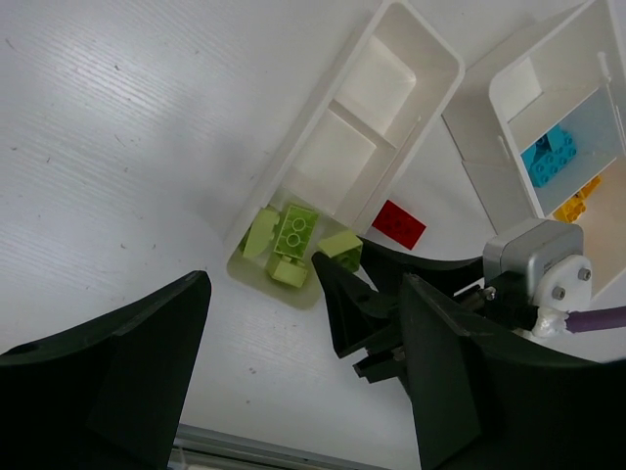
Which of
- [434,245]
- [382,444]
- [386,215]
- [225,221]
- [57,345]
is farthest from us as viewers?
[382,444]

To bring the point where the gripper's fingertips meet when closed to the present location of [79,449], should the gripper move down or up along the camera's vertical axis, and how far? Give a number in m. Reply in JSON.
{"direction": "down", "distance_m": 0.025}

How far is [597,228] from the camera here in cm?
48.5

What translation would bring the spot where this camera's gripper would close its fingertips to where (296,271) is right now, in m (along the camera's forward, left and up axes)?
(0.219, 0.009, -0.015)

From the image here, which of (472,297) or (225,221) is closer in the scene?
(472,297)

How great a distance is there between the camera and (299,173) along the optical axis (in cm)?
37.2

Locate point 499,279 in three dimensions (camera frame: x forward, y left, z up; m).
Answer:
(0.168, -0.082, -0.018)

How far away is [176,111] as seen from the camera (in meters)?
0.326

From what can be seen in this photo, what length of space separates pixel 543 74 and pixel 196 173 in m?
0.383

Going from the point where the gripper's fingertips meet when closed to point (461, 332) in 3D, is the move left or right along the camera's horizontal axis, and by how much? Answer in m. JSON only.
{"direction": "right", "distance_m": 0.039}

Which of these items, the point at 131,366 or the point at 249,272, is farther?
the point at 249,272

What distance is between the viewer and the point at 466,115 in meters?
0.367

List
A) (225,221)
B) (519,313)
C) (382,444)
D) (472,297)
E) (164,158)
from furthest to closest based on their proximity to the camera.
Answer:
(382,444)
(225,221)
(164,158)
(472,297)
(519,313)

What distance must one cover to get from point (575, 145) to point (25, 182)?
560 mm

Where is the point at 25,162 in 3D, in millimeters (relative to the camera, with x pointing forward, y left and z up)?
(303, 229, 61)

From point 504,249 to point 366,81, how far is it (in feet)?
0.838

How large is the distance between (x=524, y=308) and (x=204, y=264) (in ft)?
0.942

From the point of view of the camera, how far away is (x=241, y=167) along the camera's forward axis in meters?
0.357

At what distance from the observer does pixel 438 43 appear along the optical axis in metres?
0.322

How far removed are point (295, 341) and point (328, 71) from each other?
0.918 ft

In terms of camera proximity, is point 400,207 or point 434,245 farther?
point 434,245

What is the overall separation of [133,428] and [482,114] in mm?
353

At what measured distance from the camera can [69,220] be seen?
1.064ft

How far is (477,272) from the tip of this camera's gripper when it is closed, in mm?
125

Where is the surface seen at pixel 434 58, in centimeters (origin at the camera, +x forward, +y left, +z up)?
(34.2, -10.9, 16.1)

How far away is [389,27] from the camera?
33.5 centimetres

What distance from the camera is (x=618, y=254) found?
45.4 centimetres
